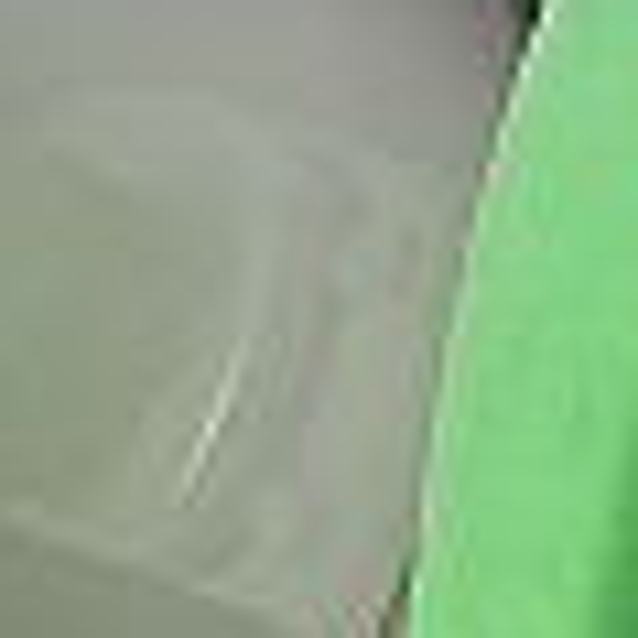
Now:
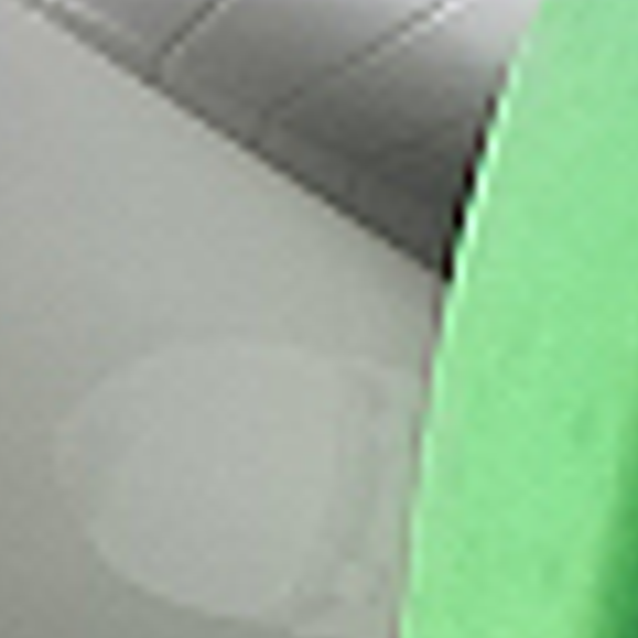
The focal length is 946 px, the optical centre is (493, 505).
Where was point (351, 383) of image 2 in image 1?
[255, 193]
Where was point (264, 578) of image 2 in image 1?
[61, 563]
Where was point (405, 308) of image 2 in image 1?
[383, 45]
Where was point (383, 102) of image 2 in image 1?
out of view
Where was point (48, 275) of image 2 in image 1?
out of view
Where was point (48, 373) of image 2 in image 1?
out of view
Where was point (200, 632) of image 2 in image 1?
out of view
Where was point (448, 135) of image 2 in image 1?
out of view
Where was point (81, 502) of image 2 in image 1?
out of view
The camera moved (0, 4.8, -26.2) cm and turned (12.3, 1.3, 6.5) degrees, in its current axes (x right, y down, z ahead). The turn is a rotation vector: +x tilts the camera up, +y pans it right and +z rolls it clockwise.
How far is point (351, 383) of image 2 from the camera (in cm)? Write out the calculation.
Match in image 1: (255, 193)
Lens distortion: small
With the camera's turn undone = (255, 193) rotated by (-12.3, -1.3, -6.5) degrees = (221, 433)
Parallax in x = 221 - 351 = -130 px
Pixels from centre = 221 - 493 = -272 px
Depth = (focal length × move right - pixels from centre × move ahead) / parallax = (946 × 0 - (-272) × (-26.2)) / (-130) = (0 - 7126.4) / (-130) = -7126.4 / (-130) = 54.8 cm
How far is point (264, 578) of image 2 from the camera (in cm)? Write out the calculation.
Match in image 1: (61, 563)
Lens distortion: small
With the camera's turn undone = (61, 563) rotated by (-12.3, -1.3, -6.5) degrees = (37, 828)
Parallax in y = 828 - 578 = 250 px
Pixels from centre = 828 - 505 = 323 px
Depth = (focal length × move down - pixels from centre × move ahead) / parallax = (946 × 4.8 - 323 × (-26.2)) / 250 = (4540.8 - (-8462.6)) / 250 = 13003.4 / 250 = 52.0 cm
